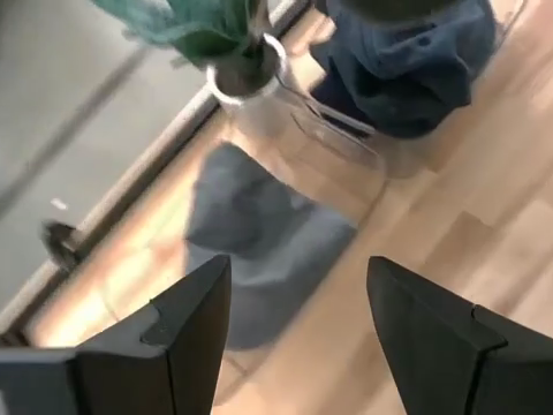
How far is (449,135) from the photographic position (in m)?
0.423

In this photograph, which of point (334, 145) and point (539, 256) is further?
point (334, 145)

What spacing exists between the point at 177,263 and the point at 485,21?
0.400 m

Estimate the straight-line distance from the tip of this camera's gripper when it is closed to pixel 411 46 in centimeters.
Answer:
25.6

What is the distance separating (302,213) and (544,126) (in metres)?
0.289

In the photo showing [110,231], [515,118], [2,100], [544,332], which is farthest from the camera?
[2,100]

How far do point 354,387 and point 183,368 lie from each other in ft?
1.126

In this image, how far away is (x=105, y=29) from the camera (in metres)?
1.938

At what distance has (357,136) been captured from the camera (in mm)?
427

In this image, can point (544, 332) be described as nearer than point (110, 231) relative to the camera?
Yes

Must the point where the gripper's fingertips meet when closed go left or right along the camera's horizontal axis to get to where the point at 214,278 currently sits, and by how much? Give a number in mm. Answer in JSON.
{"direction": "left", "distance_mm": 23}

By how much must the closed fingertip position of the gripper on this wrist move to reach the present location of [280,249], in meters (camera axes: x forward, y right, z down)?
(0.205, -0.005, 0.015)

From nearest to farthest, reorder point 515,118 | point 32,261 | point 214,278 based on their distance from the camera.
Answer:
1. point 214,278
2. point 515,118
3. point 32,261

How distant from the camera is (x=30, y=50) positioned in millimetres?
2043

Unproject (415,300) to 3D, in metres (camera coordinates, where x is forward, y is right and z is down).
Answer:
(0.079, 0.029, 0.020)

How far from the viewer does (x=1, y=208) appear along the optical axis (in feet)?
5.607

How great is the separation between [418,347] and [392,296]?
0.014 metres

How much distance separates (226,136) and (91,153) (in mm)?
1412

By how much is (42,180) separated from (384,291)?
196.0 centimetres

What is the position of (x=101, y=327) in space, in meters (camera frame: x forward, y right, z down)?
(0.450, -0.214, 0.147)

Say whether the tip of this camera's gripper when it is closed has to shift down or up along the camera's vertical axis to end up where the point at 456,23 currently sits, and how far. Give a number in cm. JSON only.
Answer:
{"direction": "up", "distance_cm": 16.8}

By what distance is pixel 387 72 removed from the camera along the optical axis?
0.307 m

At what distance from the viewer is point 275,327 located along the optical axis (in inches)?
14.31

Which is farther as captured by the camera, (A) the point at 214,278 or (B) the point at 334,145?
(B) the point at 334,145

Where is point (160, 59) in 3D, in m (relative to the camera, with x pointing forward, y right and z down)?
(1.756, -0.549, -0.700)

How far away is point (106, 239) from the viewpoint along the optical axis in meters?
0.493

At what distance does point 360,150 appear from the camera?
1.457ft
